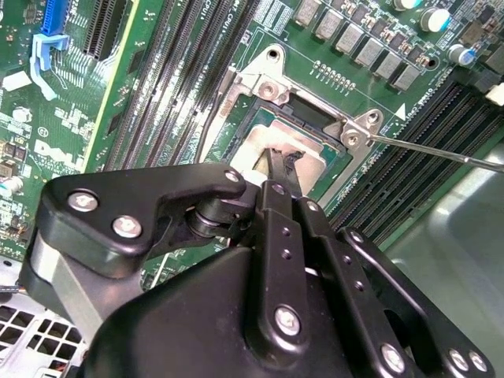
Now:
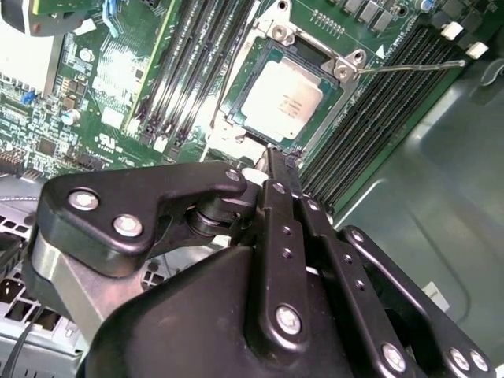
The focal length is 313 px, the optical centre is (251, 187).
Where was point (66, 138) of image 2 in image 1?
[8, 207]
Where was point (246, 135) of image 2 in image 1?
hidden
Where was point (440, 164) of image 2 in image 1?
[480, 262]
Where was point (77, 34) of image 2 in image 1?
[8, 89]
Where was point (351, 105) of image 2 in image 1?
[362, 174]
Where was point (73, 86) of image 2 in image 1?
[10, 150]
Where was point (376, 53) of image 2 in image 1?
[396, 113]
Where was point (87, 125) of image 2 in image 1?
[32, 193]
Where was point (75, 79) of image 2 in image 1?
[11, 142]
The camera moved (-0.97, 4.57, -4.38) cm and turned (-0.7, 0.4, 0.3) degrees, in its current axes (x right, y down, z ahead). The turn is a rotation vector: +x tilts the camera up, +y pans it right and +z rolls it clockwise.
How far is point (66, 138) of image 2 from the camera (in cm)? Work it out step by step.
Same point in image 1: (8, 207)
Lens distortion: small
Without the rotation = (8, 207) rotated by (0.7, -0.4, -0.3) degrees = (5, 205)
Parallax in y = 205 - 138 = 67 px
Pixels from centre = 205 - 187 = 18 px
Depth = (focal length * move down - pixels from centre * move ahead) / parallax = (313 * 4.57 - 18 * (-4.38)) / 67 = (1430.41 - (-78.84)) / 67 = 1509.25 / 67 = 22.5 cm
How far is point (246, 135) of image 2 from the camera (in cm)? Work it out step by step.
Same point in image 1: hidden, so can't triangulate
Depth ≈ 21.5 cm
